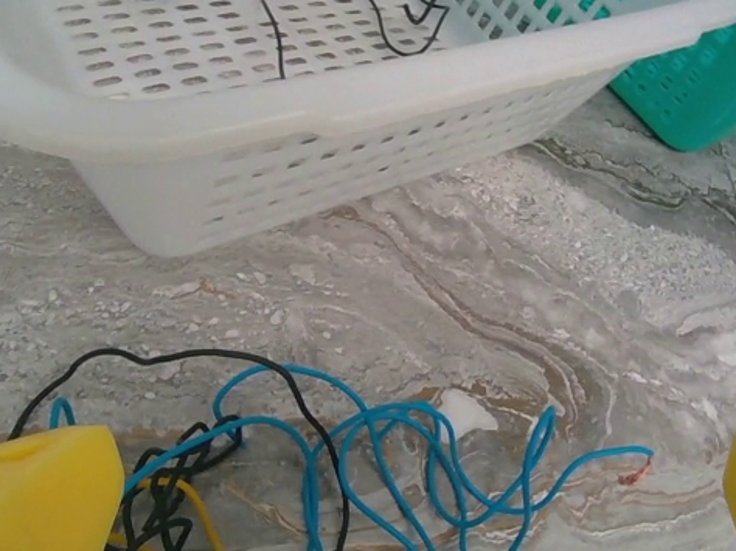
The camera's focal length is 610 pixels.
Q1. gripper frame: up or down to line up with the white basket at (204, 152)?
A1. It's up in the gripper's frame.

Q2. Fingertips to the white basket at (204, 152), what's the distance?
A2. My estimate: 0.069 m.

